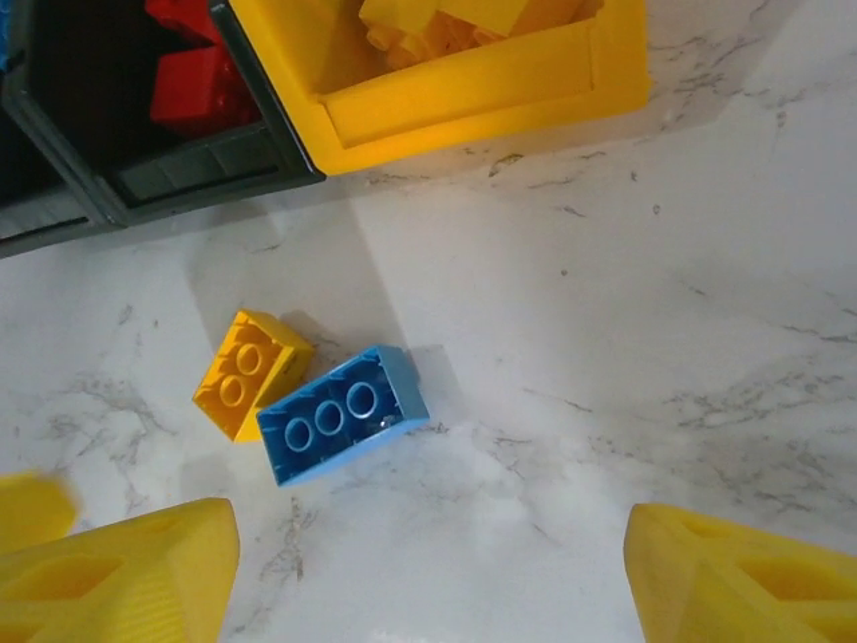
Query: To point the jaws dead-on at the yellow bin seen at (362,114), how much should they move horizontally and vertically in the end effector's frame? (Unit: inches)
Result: It's 1.0 in left and 2.4 in up.
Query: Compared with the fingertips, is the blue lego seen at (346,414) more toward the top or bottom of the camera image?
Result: The blue lego seen at (346,414) is nearer the top of the camera image than the fingertips.
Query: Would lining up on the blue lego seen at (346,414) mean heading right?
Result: no
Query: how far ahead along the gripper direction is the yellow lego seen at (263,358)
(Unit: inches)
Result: Estimated 4.8 in.
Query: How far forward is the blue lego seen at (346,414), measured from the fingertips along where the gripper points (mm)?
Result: 96 mm forward.
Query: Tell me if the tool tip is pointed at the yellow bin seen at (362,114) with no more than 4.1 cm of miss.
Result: no
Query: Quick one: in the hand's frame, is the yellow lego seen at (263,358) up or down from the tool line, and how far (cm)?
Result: You'd move 3.1 cm down.
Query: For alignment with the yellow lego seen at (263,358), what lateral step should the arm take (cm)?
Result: 7.0 cm left, roughly.
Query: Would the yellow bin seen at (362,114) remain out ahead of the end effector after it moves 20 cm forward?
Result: no
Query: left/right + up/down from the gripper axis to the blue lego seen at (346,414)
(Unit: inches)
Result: It's 1.3 in left and 1.6 in down in the gripper's frame.
